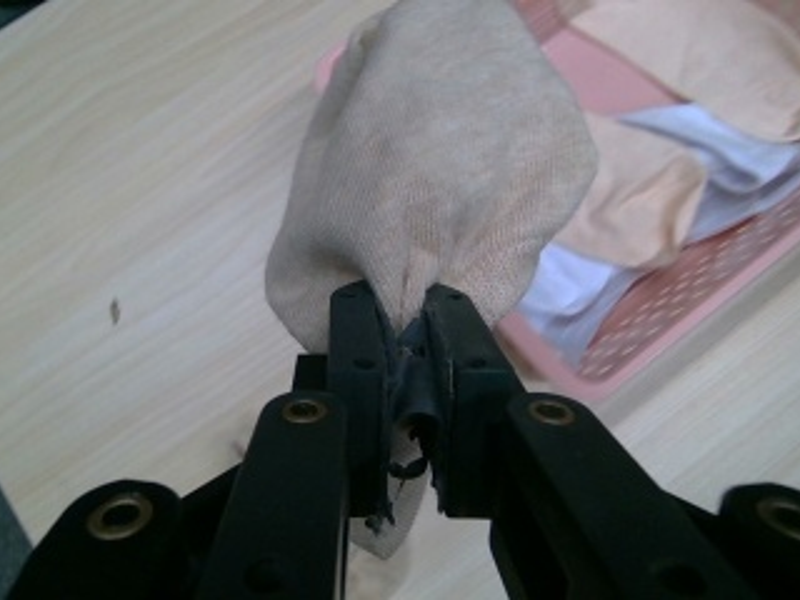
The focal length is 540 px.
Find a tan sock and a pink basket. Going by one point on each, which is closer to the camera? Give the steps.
Tan sock: at (631, 221), depth ≈ 31.2 cm
Pink basket: at (686, 293), depth ≈ 27.4 cm
Depths: 27.4 < 31.2
Closer: pink basket
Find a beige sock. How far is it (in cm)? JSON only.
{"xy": [448, 166], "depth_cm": 9.4}
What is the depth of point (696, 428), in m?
0.316
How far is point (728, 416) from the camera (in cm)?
31.7
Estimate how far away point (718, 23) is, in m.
0.353
